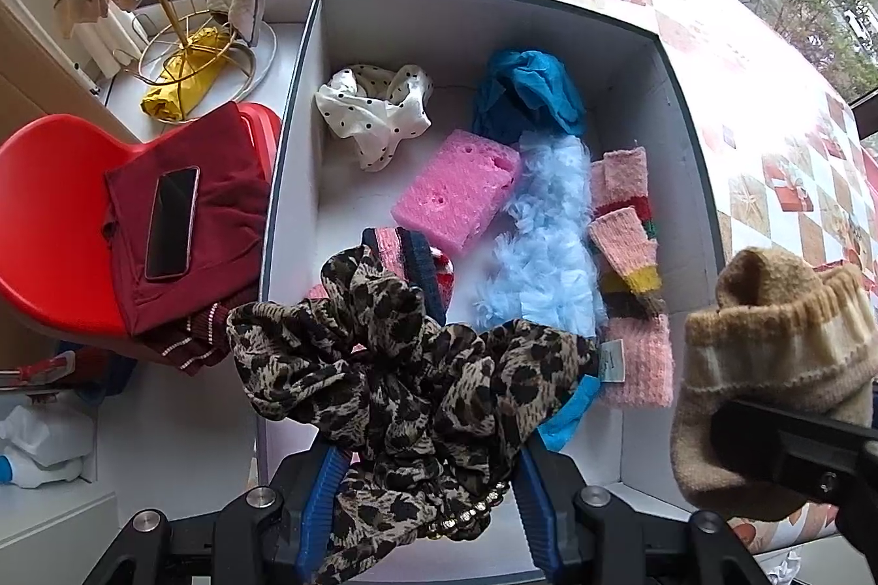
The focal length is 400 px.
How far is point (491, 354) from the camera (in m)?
0.104
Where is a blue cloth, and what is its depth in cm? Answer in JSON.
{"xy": [525, 90], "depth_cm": 18.8}
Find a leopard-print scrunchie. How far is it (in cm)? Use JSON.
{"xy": [438, 409], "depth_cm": 10.3}
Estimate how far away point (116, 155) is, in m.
0.437
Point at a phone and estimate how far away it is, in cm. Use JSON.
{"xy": [170, 234], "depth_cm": 45.4}
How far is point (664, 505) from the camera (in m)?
0.177
